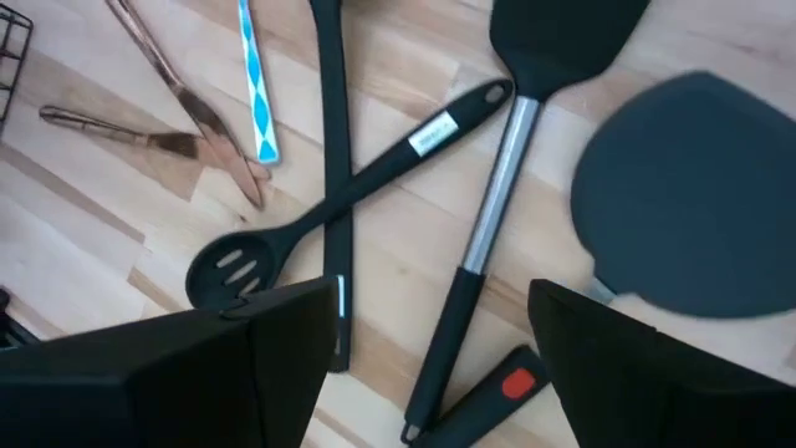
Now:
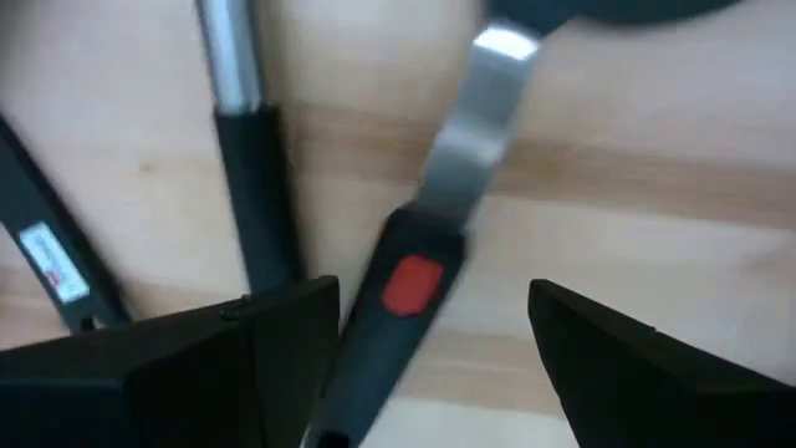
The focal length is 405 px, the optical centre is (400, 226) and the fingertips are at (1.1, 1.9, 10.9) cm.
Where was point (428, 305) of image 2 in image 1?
[521, 397]
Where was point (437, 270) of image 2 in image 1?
[531, 380]
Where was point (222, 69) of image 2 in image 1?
[472, 250]
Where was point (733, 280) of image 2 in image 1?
out of view
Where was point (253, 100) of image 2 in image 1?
[478, 267]
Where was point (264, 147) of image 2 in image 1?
[472, 289]
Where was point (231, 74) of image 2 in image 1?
[475, 254]
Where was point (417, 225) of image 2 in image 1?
[530, 354]
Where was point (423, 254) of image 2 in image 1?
[528, 369]
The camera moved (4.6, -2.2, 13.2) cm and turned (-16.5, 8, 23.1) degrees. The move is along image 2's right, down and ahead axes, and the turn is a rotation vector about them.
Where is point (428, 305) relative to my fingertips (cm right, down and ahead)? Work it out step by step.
In image 1: (521, 397)
Lens distortion: small
Without the rotation = (521, 397) rotated by (16.5, -8, -23.1) degrees = (487, 227)
Shift in y = 227 − 305 = -78 px
Pixels from centre = 227 − 226 = 1 px
Depth = (focal length × move down − pixels from centre × move ahead) / shift = (405 × (-2.2) − 1 × 13.2) / (-78) = (-891 − 13.2) / (-78) = -904.2 / (-78) = 11.6 cm
Right of the camera = (x − centre x) × depth / focal length = (428 − 400) × 11.6 / 405 = 0.8 cm
Down from the camera = (y − centre y) × depth / focal length = (305 − 226) × 11.6 / 405 = 2.3 cm
Offset = (right, down, depth) − fingertips = (0.8, 2.3, 11.6) − (1.1, 1.9, 10.9) = (-0.3, 0.4, 0.7) cm
Would closing now pinch that exact spot? yes
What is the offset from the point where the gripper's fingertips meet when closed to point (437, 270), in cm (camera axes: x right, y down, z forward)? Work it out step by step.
In image 1: (531, 380)
Lens distortion: small
Without the rotation = (531, 380) rotated by (16.5, -8, -23.1) degrees = (490, 210)
Shift in y = 210 − 270 = -60 px
Pixels from centre = 210 − 226 = -16 px
Depth = (focal length × move down − pixels from centre × move ahead) / shift = (405 × (-2.2) − (-16) × 13.2) / (-60) = (-891 − (-211.2)) / (-60) = -679.8 / (-60) = 11.3 cm
Right of the camera = (x − centre x) × depth / focal length = (437 − 400) × 11.3 / 405 = 1.0 cm
Down from the camera = (y − centre y) × depth / focal length = (270 − 226) × 11.3 / 405 = 1.2 cm
Offset = (right, down, depth) − fingertips = (1.0, 1.2, 11.3) − (1.1, 1.9, 10.9) = (-0.1, -0.7, 0.4) cm
Would closing now pinch that exact spot? maybe
